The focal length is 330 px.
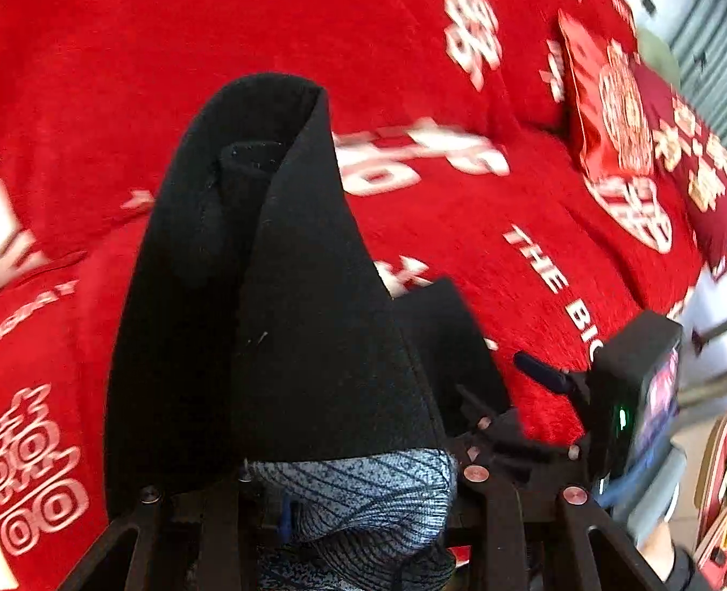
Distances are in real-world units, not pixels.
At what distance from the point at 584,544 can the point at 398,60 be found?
1.602 ft

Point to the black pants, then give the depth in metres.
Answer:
(263, 305), 0.092 metres

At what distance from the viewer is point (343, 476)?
71 mm

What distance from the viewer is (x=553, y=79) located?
496mm

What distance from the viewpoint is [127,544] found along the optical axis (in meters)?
0.045

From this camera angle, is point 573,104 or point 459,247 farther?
point 573,104

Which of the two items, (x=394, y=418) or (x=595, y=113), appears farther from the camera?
(x=595, y=113)

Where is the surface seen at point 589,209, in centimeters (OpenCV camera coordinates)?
(39.6, -16.0, 47.2)

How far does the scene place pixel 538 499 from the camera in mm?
66

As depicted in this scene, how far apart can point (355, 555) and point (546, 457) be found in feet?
0.436

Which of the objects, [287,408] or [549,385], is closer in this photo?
[287,408]

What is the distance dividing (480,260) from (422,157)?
0.203 metres

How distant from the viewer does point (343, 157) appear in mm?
435

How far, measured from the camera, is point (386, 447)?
0.240 ft

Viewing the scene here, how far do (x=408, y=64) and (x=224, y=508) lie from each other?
1.615ft

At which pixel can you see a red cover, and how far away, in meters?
[468,259], 0.354 meters

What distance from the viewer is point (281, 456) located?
76mm

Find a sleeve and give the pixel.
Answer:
[693, 576]

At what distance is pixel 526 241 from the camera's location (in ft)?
1.272

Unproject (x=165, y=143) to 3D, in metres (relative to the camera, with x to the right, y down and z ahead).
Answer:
(-0.222, -0.177, 0.298)
